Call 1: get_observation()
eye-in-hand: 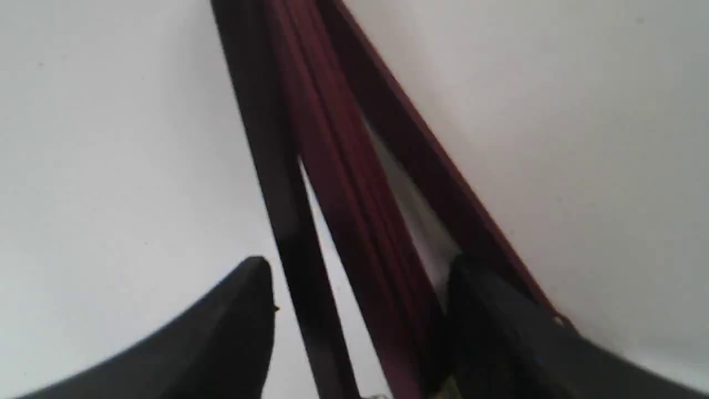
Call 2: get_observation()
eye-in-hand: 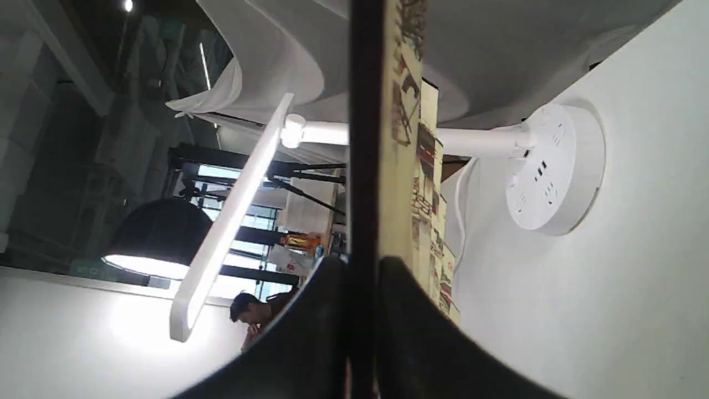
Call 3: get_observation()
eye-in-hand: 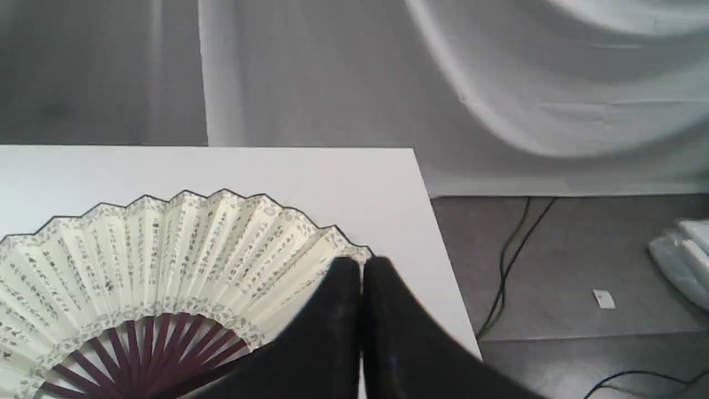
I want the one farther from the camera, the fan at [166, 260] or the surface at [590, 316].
surface at [590, 316]

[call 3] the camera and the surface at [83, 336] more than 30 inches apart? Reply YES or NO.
NO

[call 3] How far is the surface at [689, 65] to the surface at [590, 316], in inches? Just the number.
36.9

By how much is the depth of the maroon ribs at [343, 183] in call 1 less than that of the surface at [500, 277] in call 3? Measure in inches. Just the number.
61.7

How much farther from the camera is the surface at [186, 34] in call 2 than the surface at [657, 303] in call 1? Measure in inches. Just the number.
223.7

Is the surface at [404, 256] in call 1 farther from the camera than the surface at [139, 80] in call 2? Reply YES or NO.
NO

